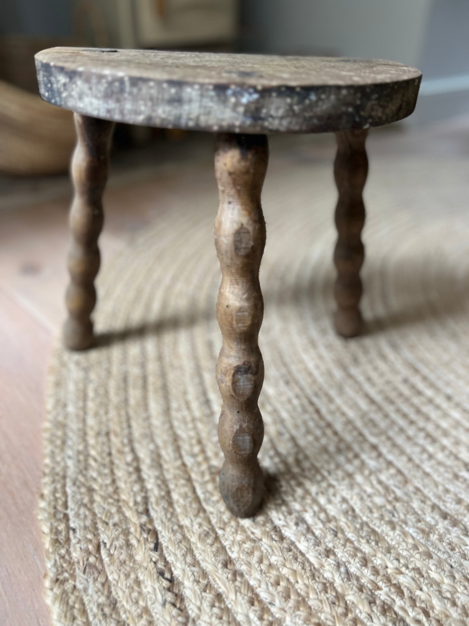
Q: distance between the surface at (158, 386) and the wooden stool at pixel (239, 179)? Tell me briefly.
Around 0.226m.

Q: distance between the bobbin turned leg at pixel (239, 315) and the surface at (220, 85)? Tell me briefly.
Around 0.122m.

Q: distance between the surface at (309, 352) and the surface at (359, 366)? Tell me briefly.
Around 0.042m.

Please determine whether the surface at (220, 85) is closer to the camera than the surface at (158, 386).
yes

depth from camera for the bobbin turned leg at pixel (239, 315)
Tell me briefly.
Approximately 0.441m.

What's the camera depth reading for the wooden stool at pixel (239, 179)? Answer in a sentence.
That's 0.421m.

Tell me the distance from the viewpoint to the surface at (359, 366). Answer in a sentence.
It's roughly 0.634m from the lens.

